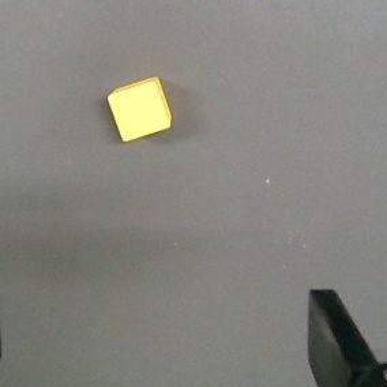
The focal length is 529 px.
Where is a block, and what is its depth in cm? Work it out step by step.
Location: (142, 109)
Edges: (113, 118), (167, 101)
Span in the image = sqrt((167 - 113)**2 + (118 - 101)**2) = 57 px
Actual span ~ 5.7 cm
Distance from the camera = focal length * actual span / span in the image = 529 * 5.7 / 57 = 52.9 cm
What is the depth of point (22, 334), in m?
0.616
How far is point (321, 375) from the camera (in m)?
0.134
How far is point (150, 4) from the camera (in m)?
0.555
